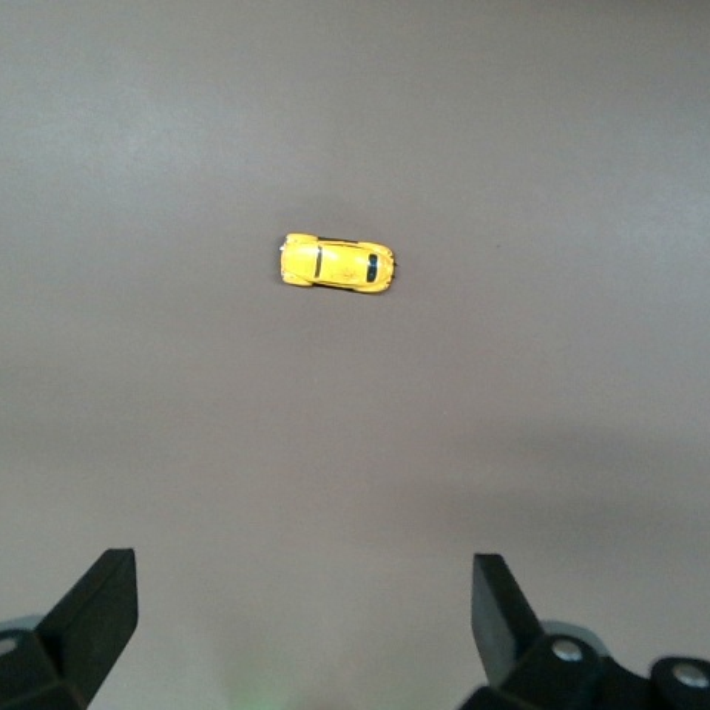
Q: Sideways, where's the yellow beetle car compared to the fingertips?
A: 1.1 inches right, more or less.
Q: How far is the yellow beetle car from the tool's pointing line, up or down, in the wrist camera image?
A: I'd say 3.9 inches up.
Q: what's the forward distance to the yellow beetle car from the fingertips along the tool axis
A: That'd be 14.7 inches.
